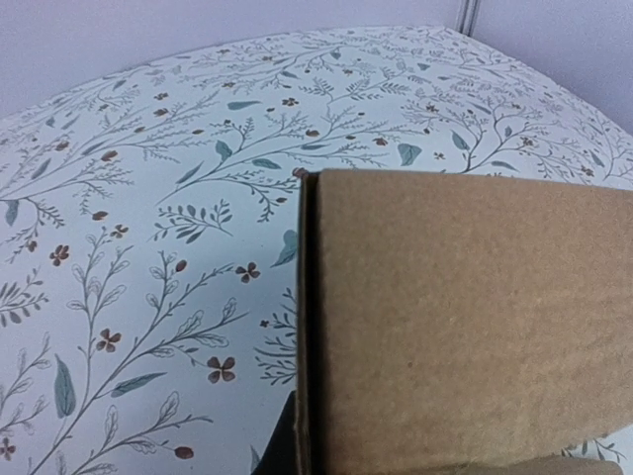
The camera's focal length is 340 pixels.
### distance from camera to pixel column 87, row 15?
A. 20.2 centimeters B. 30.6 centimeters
B

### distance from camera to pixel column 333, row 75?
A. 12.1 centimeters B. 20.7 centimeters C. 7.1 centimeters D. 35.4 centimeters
D

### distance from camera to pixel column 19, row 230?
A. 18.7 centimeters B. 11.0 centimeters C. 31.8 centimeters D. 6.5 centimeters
A

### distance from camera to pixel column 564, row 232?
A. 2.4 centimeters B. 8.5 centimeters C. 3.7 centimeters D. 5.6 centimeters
D

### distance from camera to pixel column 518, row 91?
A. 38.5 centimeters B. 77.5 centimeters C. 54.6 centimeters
A

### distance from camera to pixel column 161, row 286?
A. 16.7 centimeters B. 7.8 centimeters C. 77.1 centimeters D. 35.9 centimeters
A

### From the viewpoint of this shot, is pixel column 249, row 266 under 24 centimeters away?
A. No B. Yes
B

